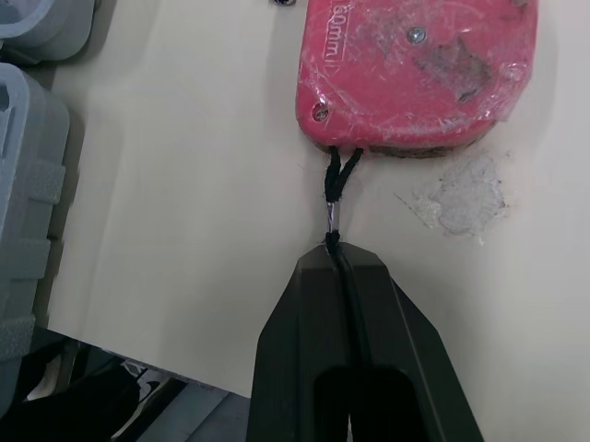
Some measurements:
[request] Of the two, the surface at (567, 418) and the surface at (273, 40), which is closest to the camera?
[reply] the surface at (567, 418)
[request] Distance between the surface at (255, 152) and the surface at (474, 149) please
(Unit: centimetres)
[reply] 6.2 centimeters
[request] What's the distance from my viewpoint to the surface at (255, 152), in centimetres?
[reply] 11.2 centimeters
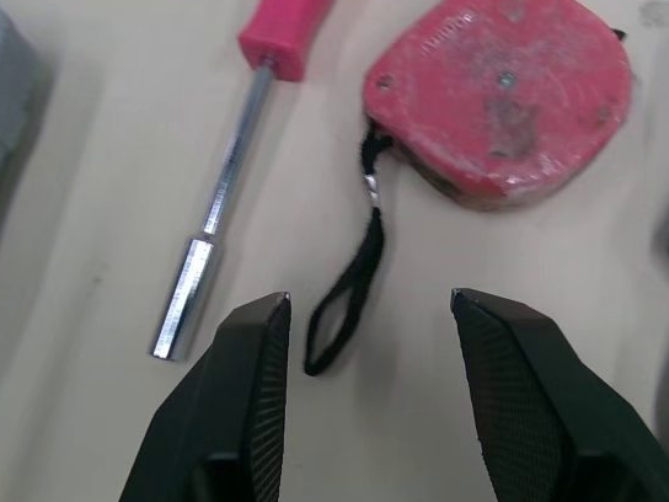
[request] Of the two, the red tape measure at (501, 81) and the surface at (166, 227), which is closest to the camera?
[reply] the red tape measure at (501, 81)
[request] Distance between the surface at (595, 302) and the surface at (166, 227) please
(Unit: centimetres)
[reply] 11.9 centimeters
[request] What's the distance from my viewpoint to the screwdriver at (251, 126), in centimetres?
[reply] 14.3 centimeters
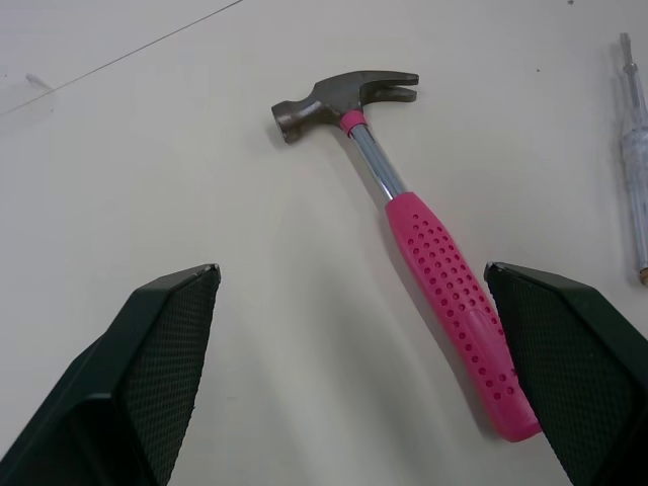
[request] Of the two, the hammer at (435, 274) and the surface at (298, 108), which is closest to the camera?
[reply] the hammer at (435, 274)
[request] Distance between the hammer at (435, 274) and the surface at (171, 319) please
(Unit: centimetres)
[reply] 11.6 centimeters
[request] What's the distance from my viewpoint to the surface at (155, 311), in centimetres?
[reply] 6.7 centimeters
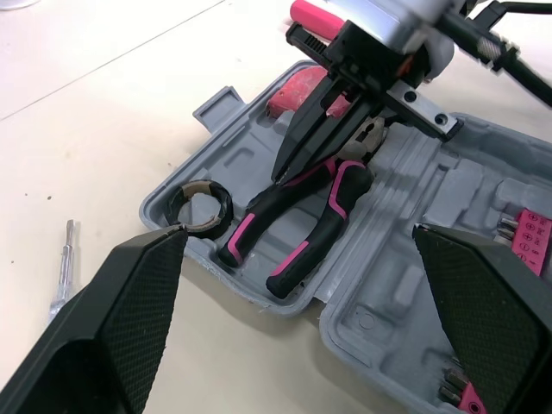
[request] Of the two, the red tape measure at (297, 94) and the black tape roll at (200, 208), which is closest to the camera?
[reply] the black tape roll
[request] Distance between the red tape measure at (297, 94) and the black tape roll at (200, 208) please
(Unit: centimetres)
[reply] 12.3 centimeters
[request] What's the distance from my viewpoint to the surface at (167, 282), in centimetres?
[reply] 8.5 centimeters
